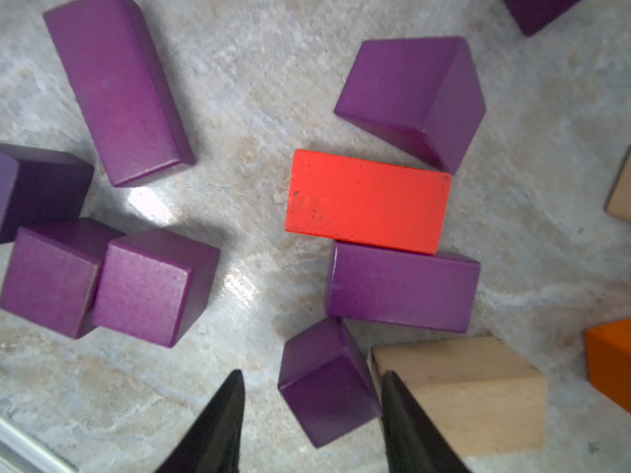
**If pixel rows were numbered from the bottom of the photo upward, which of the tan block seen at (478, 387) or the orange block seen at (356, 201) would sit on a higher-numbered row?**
The orange block

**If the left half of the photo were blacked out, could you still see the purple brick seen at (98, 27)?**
No

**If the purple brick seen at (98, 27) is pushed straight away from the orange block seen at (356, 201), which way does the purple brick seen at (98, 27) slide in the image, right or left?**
Left

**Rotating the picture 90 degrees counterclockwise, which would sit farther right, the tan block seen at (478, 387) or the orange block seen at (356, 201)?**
The tan block

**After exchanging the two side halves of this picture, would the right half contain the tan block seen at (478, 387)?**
No

